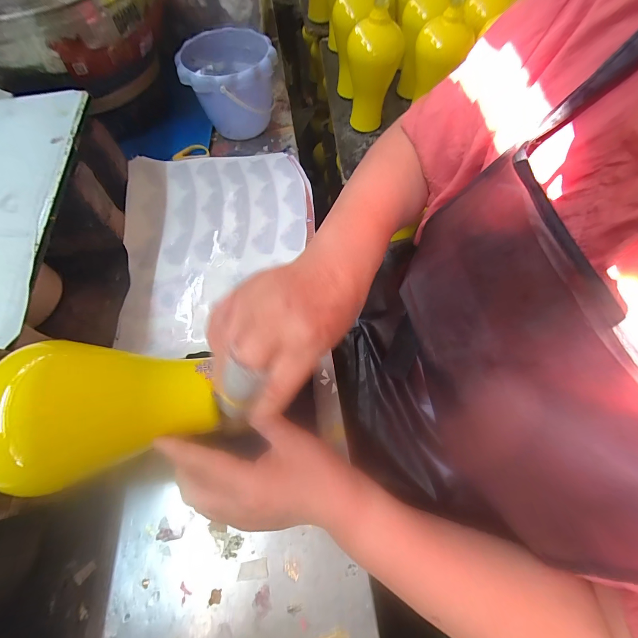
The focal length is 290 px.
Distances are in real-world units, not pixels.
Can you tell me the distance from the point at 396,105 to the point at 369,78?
0.221m

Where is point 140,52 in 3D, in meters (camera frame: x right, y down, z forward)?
(-0.271, -0.405, 0.446)

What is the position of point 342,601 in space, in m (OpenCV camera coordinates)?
(0.021, 0.258, 0.269)

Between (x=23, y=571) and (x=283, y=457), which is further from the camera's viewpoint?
(x=23, y=571)

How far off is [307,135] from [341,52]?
1.477ft

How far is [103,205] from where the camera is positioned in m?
0.388

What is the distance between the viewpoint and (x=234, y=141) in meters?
0.554

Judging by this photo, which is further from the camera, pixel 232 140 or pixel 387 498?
pixel 232 140

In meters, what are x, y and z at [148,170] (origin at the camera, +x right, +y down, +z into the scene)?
(-0.284, -0.247, 0.490)

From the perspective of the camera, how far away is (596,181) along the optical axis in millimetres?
160

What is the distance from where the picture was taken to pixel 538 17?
0.561ft

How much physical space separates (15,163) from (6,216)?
93 mm

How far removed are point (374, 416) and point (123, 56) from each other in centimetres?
62.0

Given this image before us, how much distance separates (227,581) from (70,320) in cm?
38.0

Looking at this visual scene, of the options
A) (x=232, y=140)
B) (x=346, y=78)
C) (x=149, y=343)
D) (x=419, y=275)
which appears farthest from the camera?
(x=346, y=78)

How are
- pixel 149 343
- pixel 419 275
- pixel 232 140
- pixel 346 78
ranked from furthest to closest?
pixel 346 78 > pixel 232 140 > pixel 149 343 > pixel 419 275

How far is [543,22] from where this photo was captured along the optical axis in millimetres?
170

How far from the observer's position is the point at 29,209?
0.308 meters

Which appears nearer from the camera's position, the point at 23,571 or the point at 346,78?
the point at 23,571

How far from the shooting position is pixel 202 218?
0.467 m

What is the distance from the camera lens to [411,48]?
2.095ft

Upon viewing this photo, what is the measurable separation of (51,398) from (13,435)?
1.07 inches

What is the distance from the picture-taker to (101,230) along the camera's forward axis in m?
0.405
